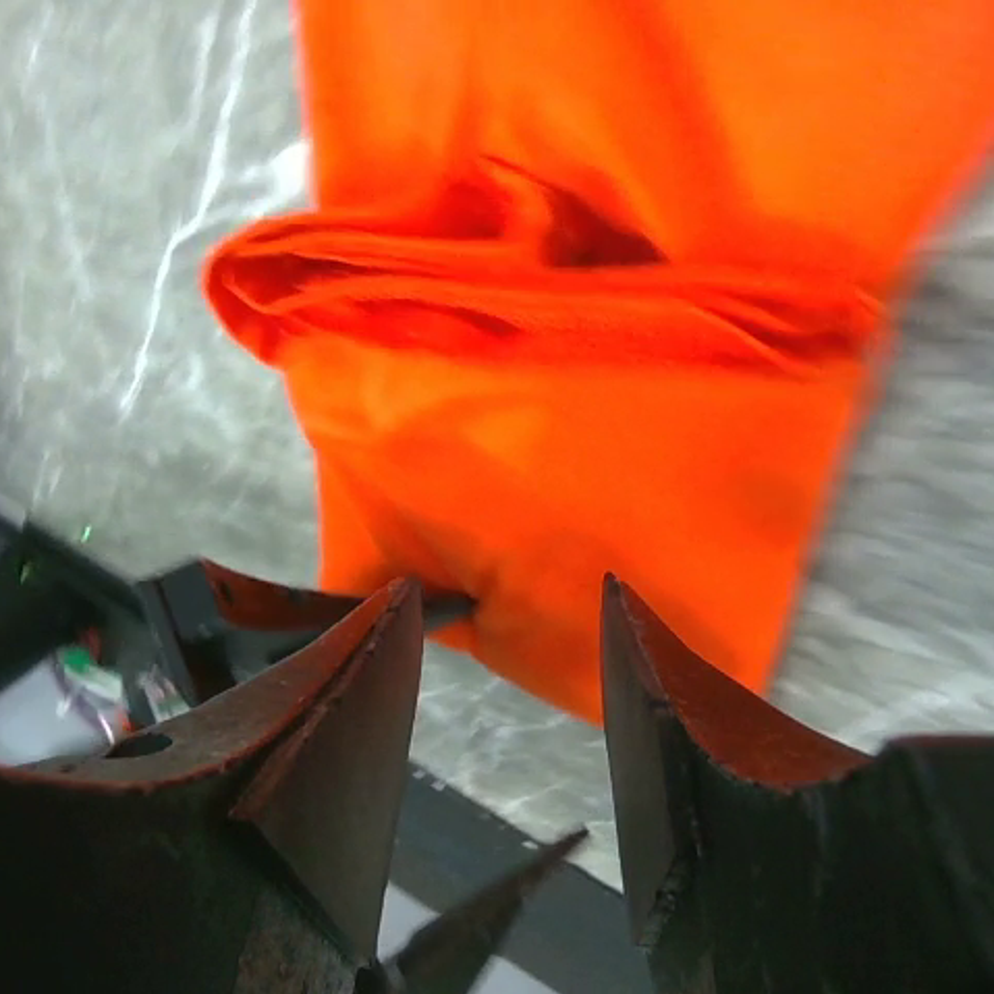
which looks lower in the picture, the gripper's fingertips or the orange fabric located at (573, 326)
The gripper's fingertips
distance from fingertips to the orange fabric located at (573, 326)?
Roughly 9.5 centimetres
